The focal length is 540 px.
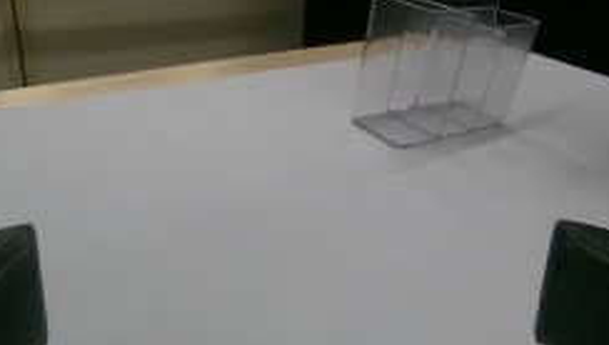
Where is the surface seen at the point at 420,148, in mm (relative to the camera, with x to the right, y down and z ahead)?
(85, -17, 421)

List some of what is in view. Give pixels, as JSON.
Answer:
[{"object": "clear box", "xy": [443, 66]}]

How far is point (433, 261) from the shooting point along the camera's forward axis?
0.976 feet

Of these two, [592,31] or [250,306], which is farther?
[592,31]

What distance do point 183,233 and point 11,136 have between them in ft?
0.54

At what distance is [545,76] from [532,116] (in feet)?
0.44

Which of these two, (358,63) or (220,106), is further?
(358,63)

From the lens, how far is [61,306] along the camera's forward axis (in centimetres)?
22.7

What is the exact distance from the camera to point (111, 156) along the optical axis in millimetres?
351

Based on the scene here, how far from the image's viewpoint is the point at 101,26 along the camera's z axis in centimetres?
151.5

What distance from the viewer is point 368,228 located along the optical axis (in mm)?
316

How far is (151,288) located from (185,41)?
157.0 cm

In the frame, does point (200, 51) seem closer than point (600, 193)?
No

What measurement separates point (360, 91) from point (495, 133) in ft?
0.39

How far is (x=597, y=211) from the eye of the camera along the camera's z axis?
37.0cm

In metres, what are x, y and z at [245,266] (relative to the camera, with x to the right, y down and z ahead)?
(-0.030, 0.047, 0.270)

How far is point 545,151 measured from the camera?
0.45m

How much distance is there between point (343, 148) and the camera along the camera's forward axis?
15.95 inches
